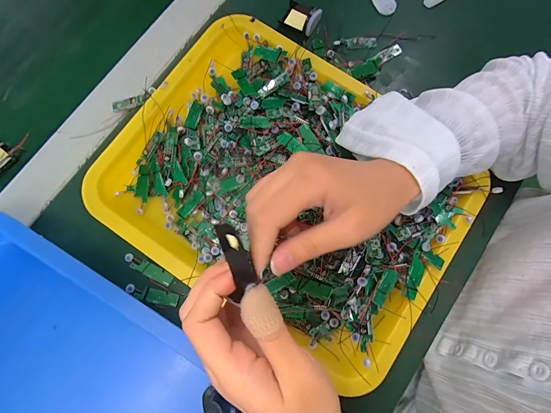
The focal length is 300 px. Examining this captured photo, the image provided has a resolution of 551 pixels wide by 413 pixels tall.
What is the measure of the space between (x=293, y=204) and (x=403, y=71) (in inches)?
11.10

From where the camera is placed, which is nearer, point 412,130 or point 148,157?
point 412,130

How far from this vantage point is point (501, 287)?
248 millimetres

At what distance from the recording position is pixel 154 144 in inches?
12.18

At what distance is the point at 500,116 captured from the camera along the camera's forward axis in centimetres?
24.1

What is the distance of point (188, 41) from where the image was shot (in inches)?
13.87

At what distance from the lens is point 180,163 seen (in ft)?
1.00

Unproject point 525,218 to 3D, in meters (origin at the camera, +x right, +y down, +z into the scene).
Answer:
(0.238, 0.011, 0.283)

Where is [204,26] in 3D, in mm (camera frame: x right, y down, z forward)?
(-84, -213, 357)

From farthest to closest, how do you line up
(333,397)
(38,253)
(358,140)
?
(38,253) → (358,140) → (333,397)

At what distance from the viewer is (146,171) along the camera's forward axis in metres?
0.31

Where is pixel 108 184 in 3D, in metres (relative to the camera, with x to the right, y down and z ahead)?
(-0.168, -0.023, 0.305)

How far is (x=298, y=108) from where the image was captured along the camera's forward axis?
0.979 ft

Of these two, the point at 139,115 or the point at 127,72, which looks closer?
the point at 139,115

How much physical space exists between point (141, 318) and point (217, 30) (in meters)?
0.29

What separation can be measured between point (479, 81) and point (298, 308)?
0.838 feet

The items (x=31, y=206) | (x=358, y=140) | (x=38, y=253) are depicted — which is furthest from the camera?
(x=31, y=206)

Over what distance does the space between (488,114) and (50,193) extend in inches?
16.38

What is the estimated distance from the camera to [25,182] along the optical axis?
0.31 meters

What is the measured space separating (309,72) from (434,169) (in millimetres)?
179

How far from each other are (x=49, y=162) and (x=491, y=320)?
442 millimetres

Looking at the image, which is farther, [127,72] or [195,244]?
[127,72]

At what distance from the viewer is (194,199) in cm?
30.9
